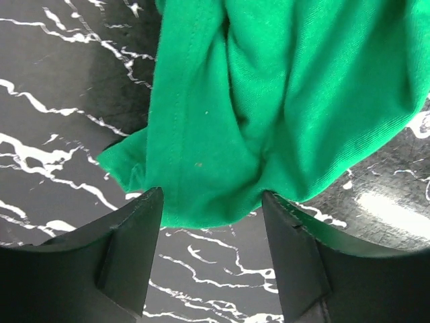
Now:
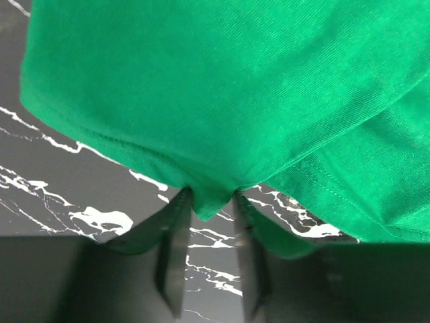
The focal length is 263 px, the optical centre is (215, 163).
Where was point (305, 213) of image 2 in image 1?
[236, 311]
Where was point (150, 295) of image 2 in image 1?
on the gripper
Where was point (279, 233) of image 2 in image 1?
on the gripper
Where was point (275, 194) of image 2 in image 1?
[211, 302]
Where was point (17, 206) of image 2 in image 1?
out of view
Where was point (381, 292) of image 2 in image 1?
on the gripper
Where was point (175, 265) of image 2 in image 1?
on the gripper
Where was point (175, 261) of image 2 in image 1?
on the gripper
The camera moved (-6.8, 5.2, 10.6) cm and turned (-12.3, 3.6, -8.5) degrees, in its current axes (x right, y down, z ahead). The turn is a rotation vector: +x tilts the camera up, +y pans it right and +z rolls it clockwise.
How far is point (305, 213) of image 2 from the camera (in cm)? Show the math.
In image 1: (236, 311)
Lens distortion: small
With the camera's turn undone = (236, 311) rotated by (12.3, -3.6, 8.5) degrees = (202, 244)
Parallax in x = 202 - 305 = -103 px
Pixels from centre = 202 - 215 = -13 px
Depth = (focal length × move right - pixels from centre × move ahead) / parallax = (263 × (-6.8) - (-13) × 10.6) / (-103) = (-1788.4 - (-137.8)) / (-103) = -1650.6 / (-103) = 16.0 cm
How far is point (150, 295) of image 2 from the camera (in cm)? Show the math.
In image 1: it moves with the camera, so can't triangulate
Estimated depth ≈ 5.8 cm
